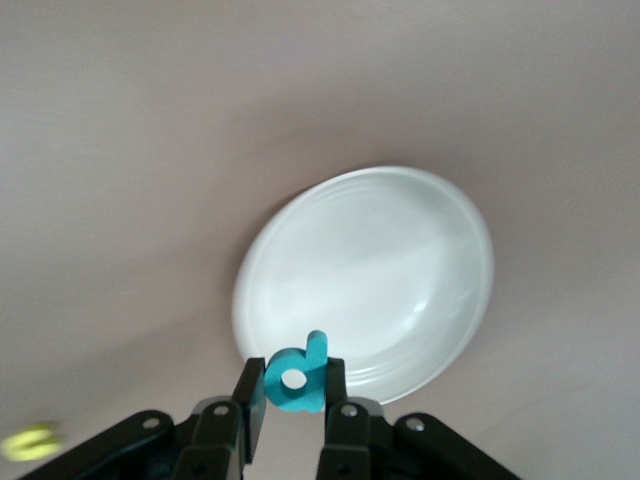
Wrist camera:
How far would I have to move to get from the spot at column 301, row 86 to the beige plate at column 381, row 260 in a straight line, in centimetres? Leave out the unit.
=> 14.1
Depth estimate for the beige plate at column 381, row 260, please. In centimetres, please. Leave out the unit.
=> 30.4
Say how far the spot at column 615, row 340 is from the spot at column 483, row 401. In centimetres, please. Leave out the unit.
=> 16.3
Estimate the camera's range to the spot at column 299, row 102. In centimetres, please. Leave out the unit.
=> 25.6
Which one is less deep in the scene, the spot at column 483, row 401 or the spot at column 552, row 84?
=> spot at column 552, row 84
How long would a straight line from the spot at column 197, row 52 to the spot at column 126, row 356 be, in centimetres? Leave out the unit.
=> 21.4
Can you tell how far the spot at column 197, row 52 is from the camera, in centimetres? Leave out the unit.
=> 23.2
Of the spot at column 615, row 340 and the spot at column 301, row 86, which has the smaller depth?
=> spot at column 301, row 86
